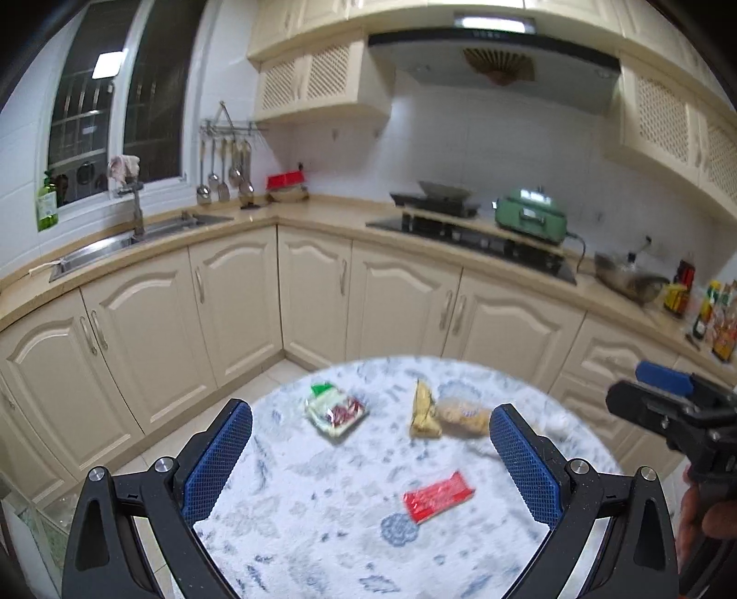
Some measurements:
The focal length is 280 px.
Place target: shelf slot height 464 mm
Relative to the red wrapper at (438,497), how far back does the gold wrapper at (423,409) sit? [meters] approximately 0.098 m
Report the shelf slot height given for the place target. 464 mm
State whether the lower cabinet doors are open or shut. They are shut
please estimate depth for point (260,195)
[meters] approximately 1.685 m
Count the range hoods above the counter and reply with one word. One
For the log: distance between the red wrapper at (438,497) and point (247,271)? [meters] approximately 1.183 m
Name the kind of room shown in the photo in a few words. A kitchen
